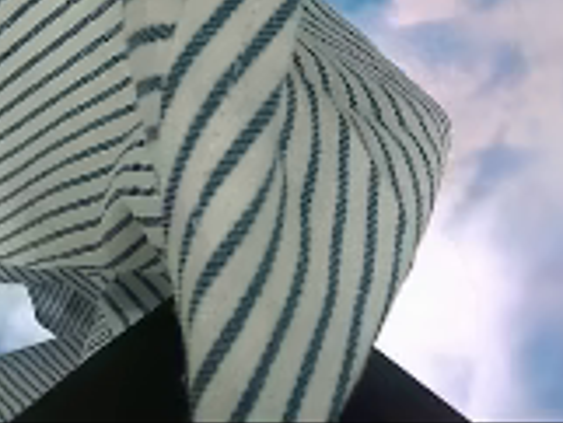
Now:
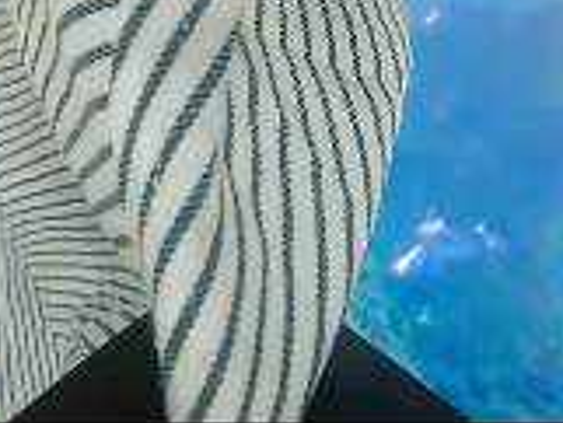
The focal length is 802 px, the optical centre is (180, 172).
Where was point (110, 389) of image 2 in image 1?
on the gripper
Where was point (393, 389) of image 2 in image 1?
on the gripper
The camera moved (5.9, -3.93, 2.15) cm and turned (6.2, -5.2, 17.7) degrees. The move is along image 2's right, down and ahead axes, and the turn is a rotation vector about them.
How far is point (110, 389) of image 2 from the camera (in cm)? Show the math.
In image 1: it moves with the camera, so can't triangulate
Depth by eye ~ 11.0 cm
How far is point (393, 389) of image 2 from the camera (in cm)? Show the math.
In image 1: it moves with the camera, so can't triangulate
Depth by eye ~ 11.4 cm
